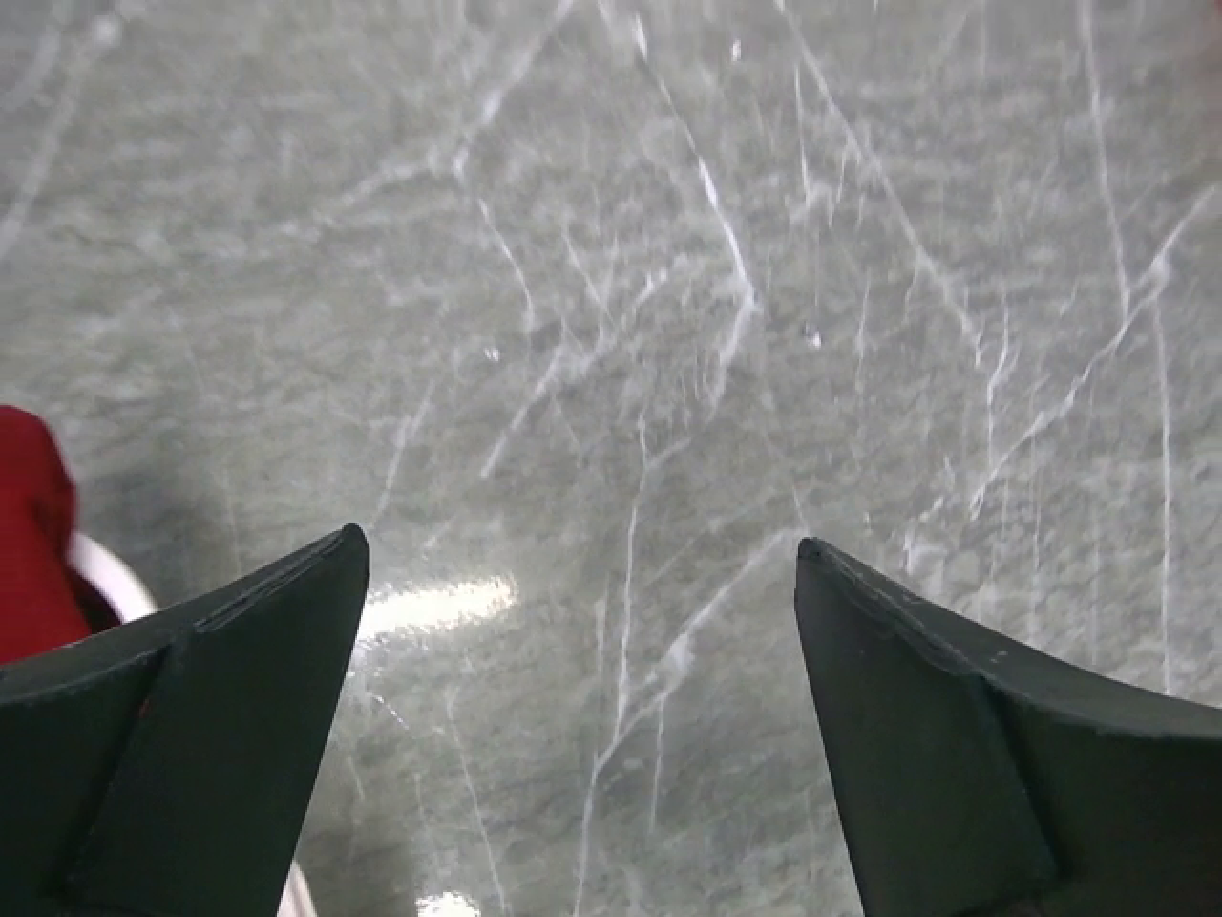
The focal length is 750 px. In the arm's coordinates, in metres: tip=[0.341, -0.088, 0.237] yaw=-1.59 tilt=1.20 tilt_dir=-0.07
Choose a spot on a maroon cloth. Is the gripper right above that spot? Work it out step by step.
Maroon cloth: pixel (41, 612)
Going straight down, the gripper lands at: (545, 644)
Error right in the image ≈ -0.171 m
Error up in the image ≈ -0.001 m
Image right, in the arm's axes = (cos(yaw), sin(yaw)) = (cos(-1.59), sin(-1.59)) = (-0.019, -1.000)
Image up, in the arm's axes = (-sin(yaw), cos(yaw)) = (1.000, -0.019)
Move = error right × image right + error up × image up = -0.171 × (-0.019, -1.000) + (-0.001) × (1.000, -0.019) = (0.002, 0.171) m
Target = tip + move = (0.341, -0.088) + (0.002, 0.171) = (0.343, 0.083) m
Distance to move = √(0.002² + 0.171²) = 0.171 m
Lined up (within 0.02 m)? 0.171 ≥ 0.02, so no
